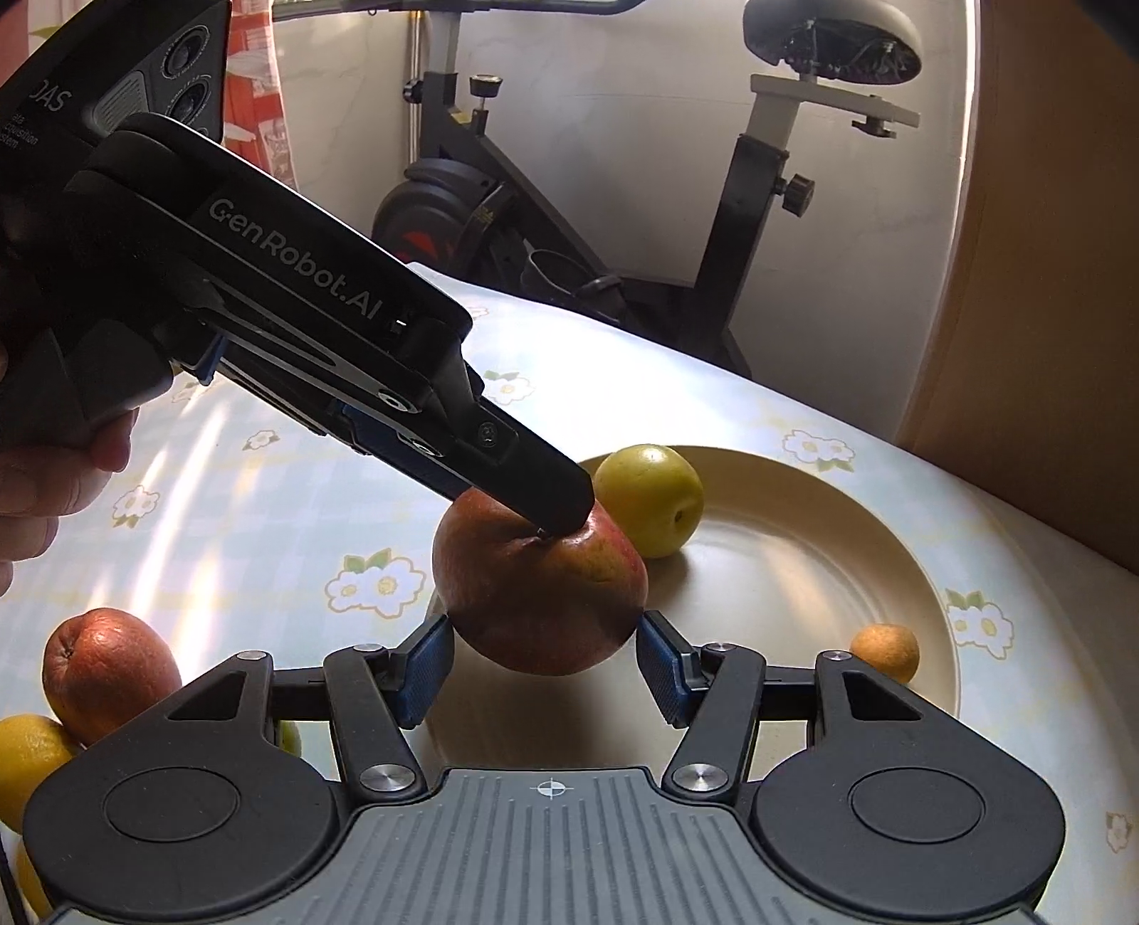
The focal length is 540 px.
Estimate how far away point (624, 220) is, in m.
0.964
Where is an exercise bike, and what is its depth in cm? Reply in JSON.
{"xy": [464, 213], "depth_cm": 82.7}
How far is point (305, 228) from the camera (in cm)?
6.2
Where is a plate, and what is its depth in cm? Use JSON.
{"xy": [784, 566], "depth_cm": 21.3}
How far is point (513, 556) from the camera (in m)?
0.120
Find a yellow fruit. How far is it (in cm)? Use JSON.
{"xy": [650, 489], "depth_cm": 19.8}
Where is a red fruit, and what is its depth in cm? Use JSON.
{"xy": [532, 602], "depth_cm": 11.9}
